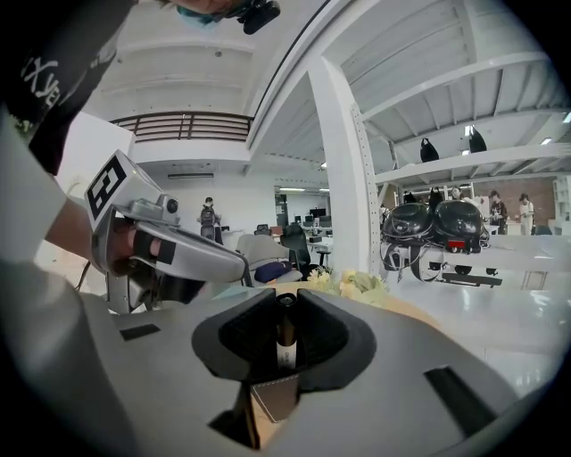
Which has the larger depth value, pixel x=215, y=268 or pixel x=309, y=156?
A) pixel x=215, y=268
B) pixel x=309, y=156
B

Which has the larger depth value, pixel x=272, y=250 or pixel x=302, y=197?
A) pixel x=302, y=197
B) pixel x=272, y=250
A

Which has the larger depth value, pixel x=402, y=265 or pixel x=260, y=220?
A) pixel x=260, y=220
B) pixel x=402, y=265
A

